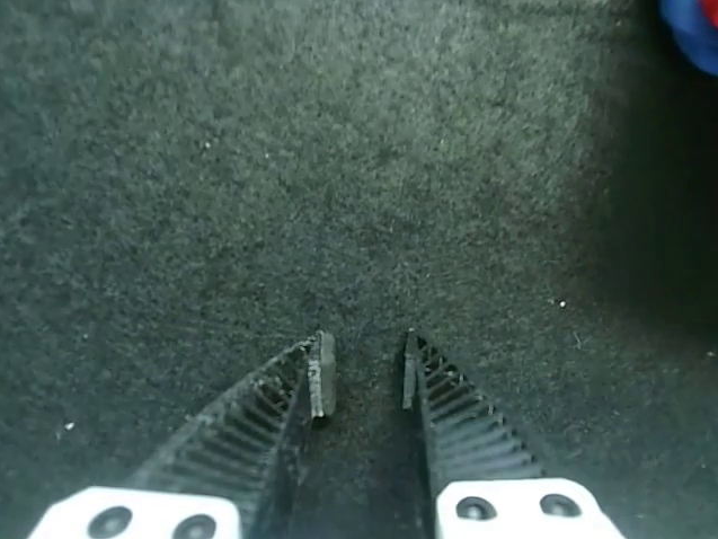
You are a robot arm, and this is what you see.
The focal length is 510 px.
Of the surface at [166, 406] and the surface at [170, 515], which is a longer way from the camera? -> The surface at [166, 406].
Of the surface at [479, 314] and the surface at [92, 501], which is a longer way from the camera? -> The surface at [479, 314].
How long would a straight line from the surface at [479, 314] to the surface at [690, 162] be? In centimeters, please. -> 6.8cm.
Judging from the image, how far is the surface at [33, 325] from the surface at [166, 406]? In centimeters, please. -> 3.7cm.
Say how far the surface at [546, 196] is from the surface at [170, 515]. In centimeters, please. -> 10.8cm.
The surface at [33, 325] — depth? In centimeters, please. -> 12.1cm.
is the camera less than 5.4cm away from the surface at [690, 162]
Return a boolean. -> False
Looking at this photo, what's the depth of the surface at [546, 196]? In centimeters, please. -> 13.0cm.
